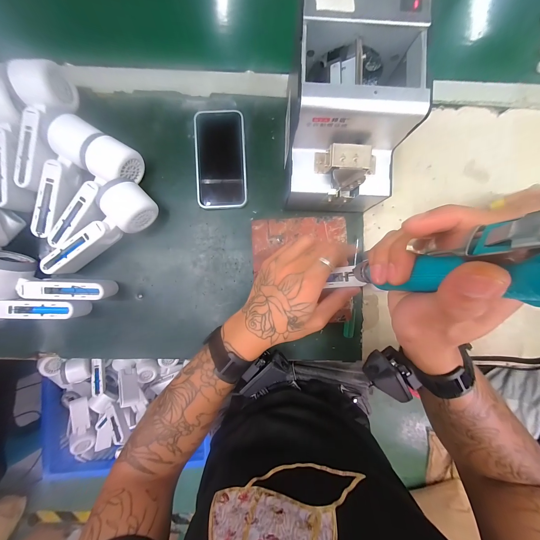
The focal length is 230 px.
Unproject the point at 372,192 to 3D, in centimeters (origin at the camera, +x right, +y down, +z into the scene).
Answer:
(12.6, -9.6, 28.1)

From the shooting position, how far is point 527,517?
0.675 ft

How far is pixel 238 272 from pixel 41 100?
340mm

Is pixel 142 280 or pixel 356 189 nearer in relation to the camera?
pixel 356 189

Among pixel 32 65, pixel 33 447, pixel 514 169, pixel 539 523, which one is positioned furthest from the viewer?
pixel 33 447

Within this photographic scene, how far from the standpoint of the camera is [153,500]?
0.24 meters

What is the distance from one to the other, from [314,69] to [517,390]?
67.2 centimetres

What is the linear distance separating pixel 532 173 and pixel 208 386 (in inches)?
22.46

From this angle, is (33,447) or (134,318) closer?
(134,318)

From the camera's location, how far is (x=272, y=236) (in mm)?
313

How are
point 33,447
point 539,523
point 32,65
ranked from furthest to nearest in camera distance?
point 33,447 → point 32,65 → point 539,523

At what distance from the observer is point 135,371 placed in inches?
24.51

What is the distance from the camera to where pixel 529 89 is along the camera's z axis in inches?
14.11

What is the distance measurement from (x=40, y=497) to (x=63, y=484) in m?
0.07

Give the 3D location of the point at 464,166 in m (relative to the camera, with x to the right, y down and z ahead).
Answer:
(0.306, -0.162, 0.360)

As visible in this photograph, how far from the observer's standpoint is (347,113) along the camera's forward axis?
0.22 meters

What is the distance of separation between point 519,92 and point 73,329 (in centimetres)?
76.4

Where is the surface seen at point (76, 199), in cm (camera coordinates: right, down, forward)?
(-25.3, -9.2, 30.0)

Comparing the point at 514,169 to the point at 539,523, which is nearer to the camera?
the point at 539,523

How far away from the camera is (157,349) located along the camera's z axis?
339 mm

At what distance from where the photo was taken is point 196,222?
0.35 meters

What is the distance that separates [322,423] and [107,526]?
276 millimetres

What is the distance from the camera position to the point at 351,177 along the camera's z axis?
0.869 feet
